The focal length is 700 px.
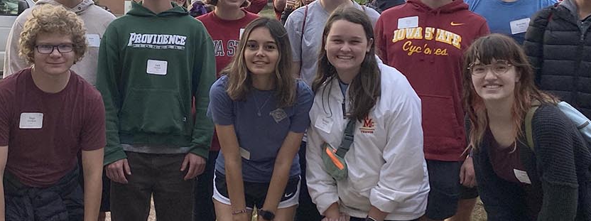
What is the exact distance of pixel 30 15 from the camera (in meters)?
3.40

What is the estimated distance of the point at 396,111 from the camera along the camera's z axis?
3265mm

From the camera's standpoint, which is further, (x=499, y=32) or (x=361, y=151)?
(x=499, y=32)

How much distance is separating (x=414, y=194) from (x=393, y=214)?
5.4 inches

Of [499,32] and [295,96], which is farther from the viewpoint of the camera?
[499,32]

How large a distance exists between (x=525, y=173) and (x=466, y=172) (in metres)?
0.87

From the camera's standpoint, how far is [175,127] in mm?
3711

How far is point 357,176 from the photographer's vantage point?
3298 mm

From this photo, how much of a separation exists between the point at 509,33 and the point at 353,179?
4.58 ft

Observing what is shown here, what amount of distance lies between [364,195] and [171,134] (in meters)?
1.10

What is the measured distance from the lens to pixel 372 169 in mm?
3308

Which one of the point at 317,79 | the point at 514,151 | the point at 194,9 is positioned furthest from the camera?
the point at 194,9

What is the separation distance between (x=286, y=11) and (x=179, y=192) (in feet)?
10.7

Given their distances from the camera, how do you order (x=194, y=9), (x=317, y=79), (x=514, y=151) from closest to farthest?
1. (x=514, y=151)
2. (x=317, y=79)
3. (x=194, y=9)

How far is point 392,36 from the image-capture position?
386 centimetres

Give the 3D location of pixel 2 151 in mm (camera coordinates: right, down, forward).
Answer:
(-1332, 185, 3137)

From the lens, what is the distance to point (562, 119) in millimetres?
2812

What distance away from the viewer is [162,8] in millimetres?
3855

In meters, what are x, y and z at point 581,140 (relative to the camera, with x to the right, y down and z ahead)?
(1.13, 0.12, 2.84)

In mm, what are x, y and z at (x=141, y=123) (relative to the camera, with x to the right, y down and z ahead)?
(-819, 68, 3705)

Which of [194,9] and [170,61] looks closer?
[170,61]

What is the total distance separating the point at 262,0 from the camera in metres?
7.82

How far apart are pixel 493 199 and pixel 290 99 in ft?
3.36
